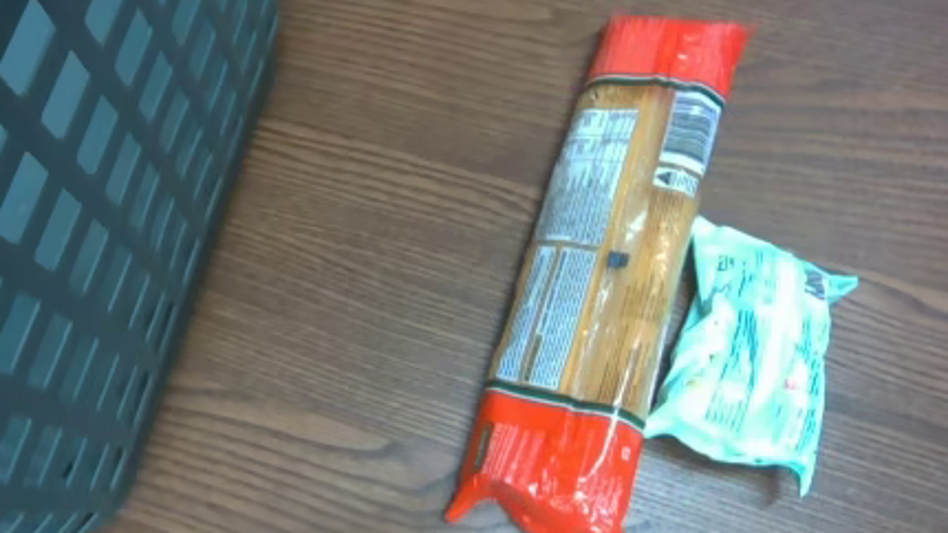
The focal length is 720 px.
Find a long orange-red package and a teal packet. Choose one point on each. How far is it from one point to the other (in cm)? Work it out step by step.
Long orange-red package: at (558, 432), depth ~ 32.9 cm
Teal packet: at (739, 406), depth ~ 33.4 cm
Gap across the image ~ 8.7 cm
Depth gap = 33.4 - 32.9 = 0.5 cm
Total distance = sqrt(gap across the image**2 + depth gap**2) = sqrt(8.7**2 + 0.5**2) = 8.7 cm
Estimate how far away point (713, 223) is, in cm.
38.0
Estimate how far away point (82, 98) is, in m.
0.229
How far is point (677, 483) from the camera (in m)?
0.354
